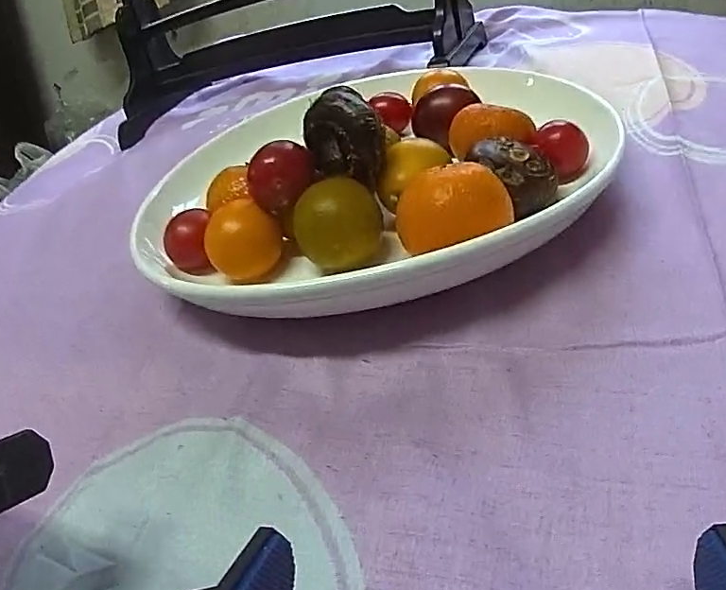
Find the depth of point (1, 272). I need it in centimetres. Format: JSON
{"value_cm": 40.4}

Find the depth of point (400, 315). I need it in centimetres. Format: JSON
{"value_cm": 23.1}

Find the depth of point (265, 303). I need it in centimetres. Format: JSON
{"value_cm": 20.7}

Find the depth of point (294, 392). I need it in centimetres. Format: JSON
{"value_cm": 21.3}

